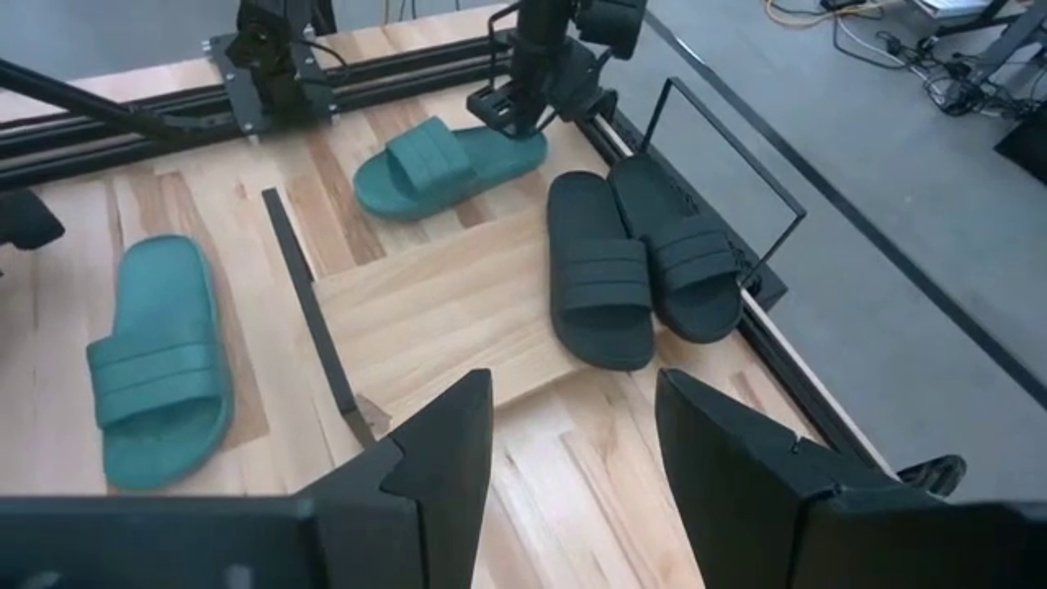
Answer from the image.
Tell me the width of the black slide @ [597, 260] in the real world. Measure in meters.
around 0.092 meters
